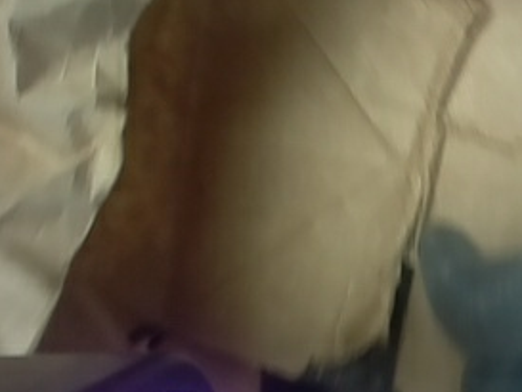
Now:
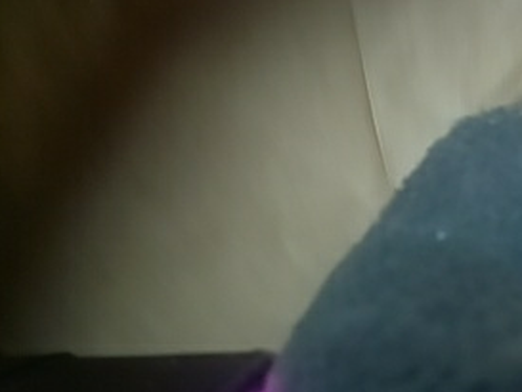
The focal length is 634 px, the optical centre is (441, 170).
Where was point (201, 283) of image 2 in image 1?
[311, 251]
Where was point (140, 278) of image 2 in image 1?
[273, 264]
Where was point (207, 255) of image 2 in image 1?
[307, 234]
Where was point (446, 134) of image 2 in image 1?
[415, 111]
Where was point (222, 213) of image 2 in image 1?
[305, 207]
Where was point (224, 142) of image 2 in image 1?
[287, 166]
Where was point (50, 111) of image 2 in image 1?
[168, 193]
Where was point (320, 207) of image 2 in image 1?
[361, 180]
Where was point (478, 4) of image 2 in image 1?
[402, 28]
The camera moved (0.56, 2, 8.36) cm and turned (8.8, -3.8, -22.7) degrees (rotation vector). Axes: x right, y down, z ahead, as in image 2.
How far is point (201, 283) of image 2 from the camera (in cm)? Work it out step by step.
Same point in image 1: (311, 251)
Lens distortion: small
With the camera's turn undone = (311, 251) rotated by (-8.8, 3.8, 22.7) degrees = (310, 299)
Parallax in x = 310 − 201 = 109 px
Pixels from centre = 310 − 441 = -131 px
Depth = (focal length × move right − pixels from centre × move ahead) / parallax = (634 × 0.56 − (-131) × 8.36) / 109 = (355.04 − (-1095.16)) / 109 = 1450.2 / 109 = 13.3 cm
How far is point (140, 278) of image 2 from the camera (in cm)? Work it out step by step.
Same point in image 1: (273, 264)
Lens distortion: too large to triangulate
Estimated depth ≈ 13.4 cm
